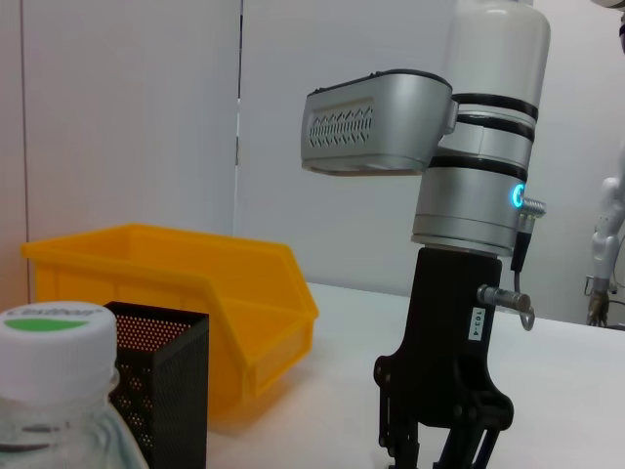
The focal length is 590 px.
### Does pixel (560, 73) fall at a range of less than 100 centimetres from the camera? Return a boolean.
false

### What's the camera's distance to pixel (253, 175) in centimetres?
92.0 centimetres

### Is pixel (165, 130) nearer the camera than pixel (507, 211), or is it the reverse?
pixel (507, 211)

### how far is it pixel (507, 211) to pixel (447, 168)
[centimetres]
3.9 centimetres

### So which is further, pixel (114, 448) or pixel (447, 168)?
pixel (447, 168)

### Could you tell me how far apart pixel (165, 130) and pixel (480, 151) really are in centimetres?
51.5 centimetres

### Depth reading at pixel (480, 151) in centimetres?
31.3 centimetres

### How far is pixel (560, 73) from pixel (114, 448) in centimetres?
265.3 centimetres

